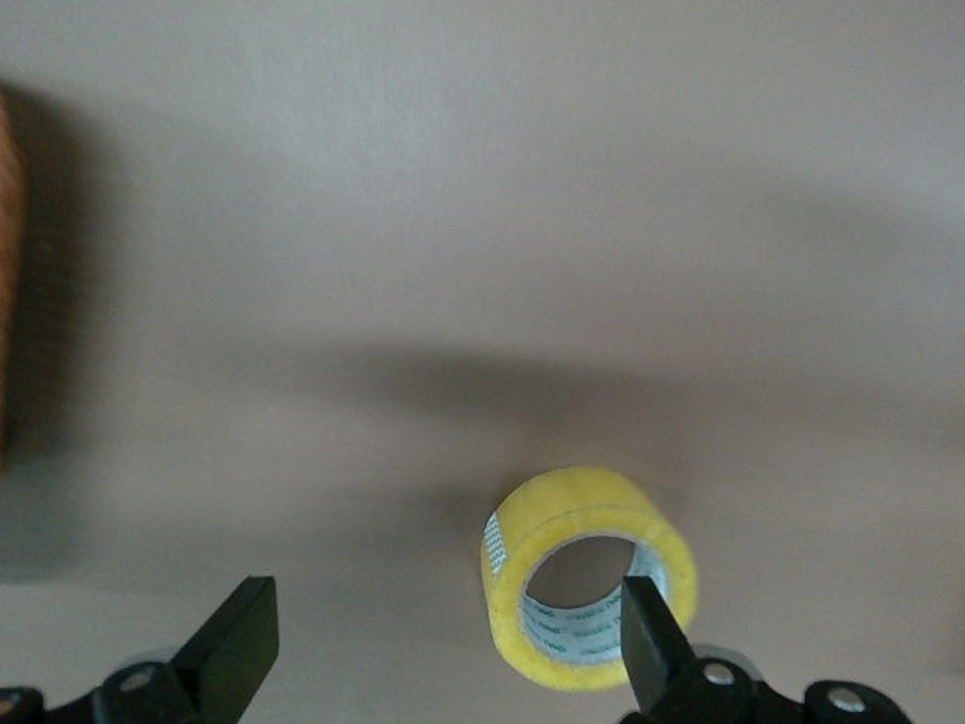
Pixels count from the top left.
[INFO] gripper advance needed to reach the yellowish tape roll @ (561, 647): 5.7in.
[INFO] gripper-frame in-plane end effector move to the yellowish tape roll @ (561, 647): Right 2.0in / down 4.1in.
